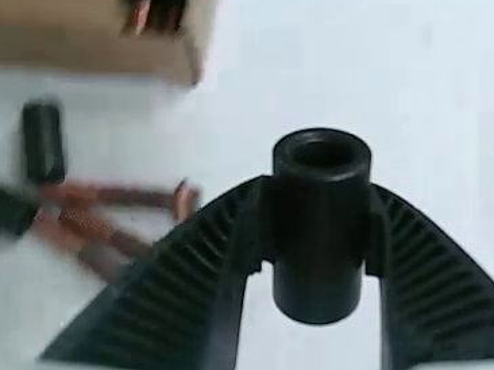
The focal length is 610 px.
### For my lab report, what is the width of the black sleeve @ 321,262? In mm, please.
I'd estimate 23 mm.

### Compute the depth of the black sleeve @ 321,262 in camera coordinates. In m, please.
Roughly 0.131 m from the viewpoint.

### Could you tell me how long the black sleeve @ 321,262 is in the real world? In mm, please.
Maybe 44 mm.

